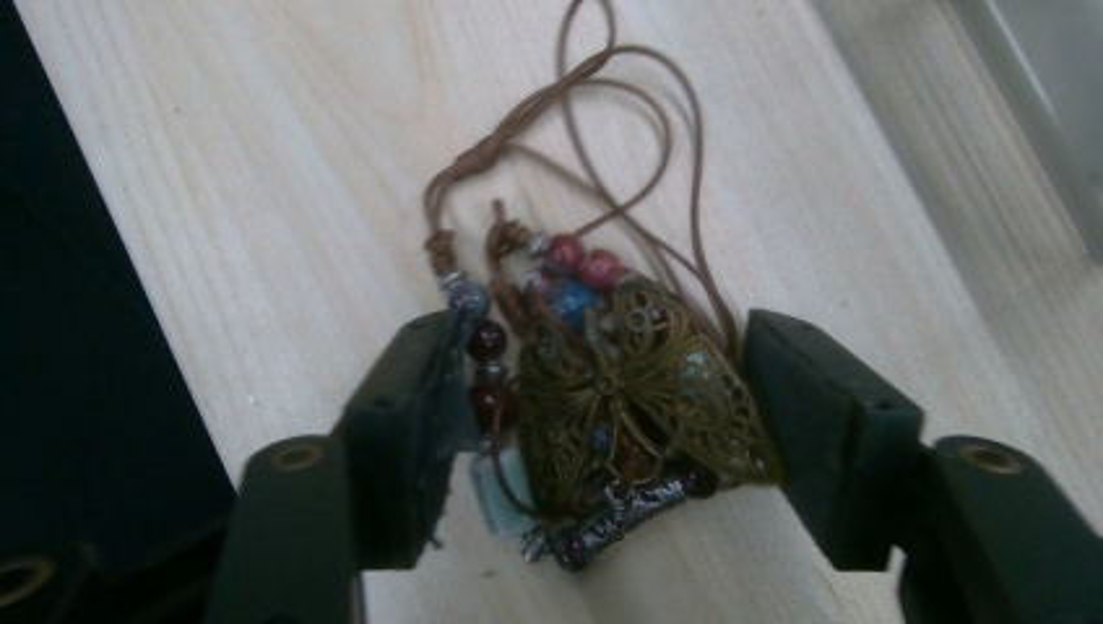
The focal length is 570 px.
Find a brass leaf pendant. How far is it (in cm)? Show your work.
Location: (638, 406)
Opposite edges: (620, 284), (654, 479)
Apparent size = √((654 − 620)² + (479 − 284)²) = 198 px
True size ≈ 3.4 cm
Distance = focal length × true size ÷ apparent size = 570 × 3.4 ÷ 198 = 9.8 cm
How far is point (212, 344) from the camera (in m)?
0.113
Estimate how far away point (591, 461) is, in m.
0.099
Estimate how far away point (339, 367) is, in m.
0.112
